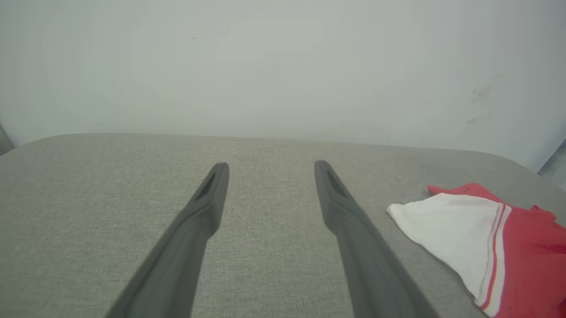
What's the distance to the spot at pixel (366, 250) from the camera position? Tell me briefly. That's 2.5 inches.
Say the depth of the garment at (486, 239). Tell me briefly. About 9.8 inches from the camera.
How far into the scene is the spot at pixel (373, 107), counting from the camera? Tell me briefly. Depth: 24.4 inches.
Tell me the distance from the viewpoint to the spot at pixel (323, 282). Tell me briefly. About 7.9 inches.
How far is it from the garment at (486, 239) over to the spot at pixel (366, 250)? Tell me briefly. Estimated: 11.9 inches.
Quick one: depth of the spot at pixel (415, 243)? Tell me briefly. Estimated at 9.7 inches.
From the camera's viewpoint, is the spot at pixel (102, 266) closer in than the spot at pixel (372, 75)? Yes or no? yes
